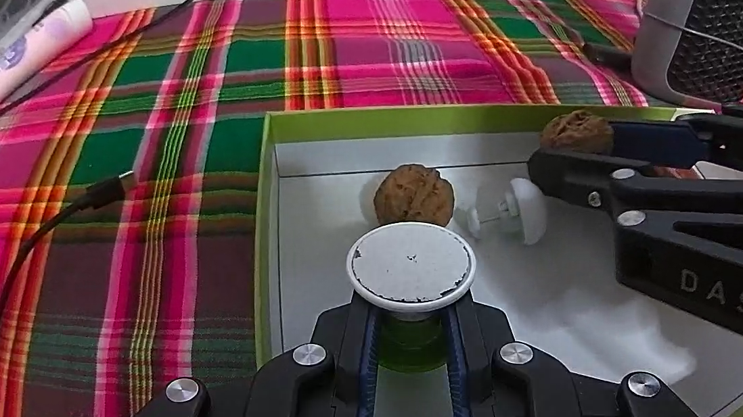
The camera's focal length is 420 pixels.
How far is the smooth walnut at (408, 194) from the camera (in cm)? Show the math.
Physical size ≈ 2.8 cm
Edge pixels: (374, 194), (454, 195)
Size in pixels = √((454 - 374)² + (195 - 194)²) = 80 px
Depth = focal length · physical size / size in pixels = 420 · 2.8 / 80 = 14.7 cm
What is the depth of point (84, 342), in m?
0.104
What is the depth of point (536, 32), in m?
0.303
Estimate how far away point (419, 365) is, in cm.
10.5
